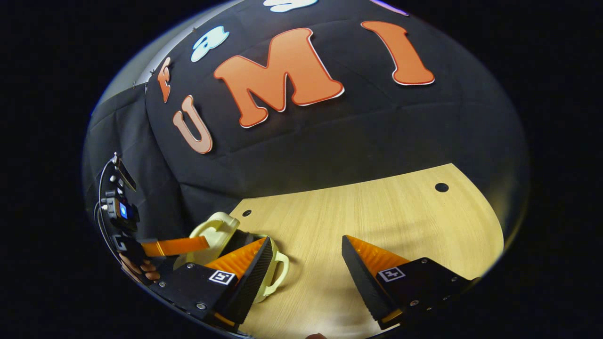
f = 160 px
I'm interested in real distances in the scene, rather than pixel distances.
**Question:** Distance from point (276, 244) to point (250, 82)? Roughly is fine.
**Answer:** Approx. 595mm.

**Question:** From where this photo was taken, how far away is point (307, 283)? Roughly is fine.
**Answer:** Approx. 282mm.

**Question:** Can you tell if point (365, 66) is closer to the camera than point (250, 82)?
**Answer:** Yes.

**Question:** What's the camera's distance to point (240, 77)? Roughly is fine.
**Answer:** Approx. 359mm.

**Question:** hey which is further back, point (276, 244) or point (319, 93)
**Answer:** Point (276, 244).

